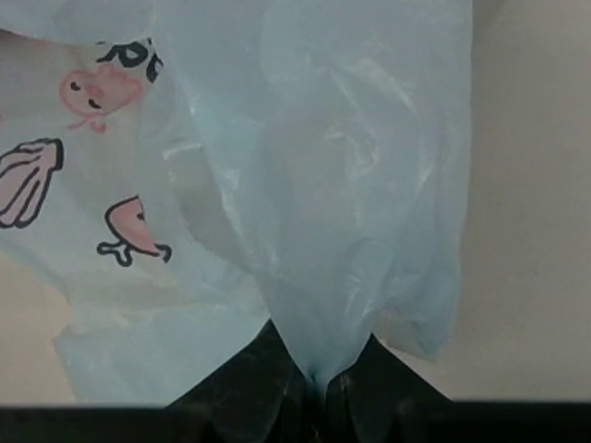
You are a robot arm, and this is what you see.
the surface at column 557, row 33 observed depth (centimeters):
28.3
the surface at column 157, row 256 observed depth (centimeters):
28.9
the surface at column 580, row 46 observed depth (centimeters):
27.9
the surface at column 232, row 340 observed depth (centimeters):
27.6
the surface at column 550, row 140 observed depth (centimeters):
27.2
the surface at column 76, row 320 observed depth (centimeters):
30.0
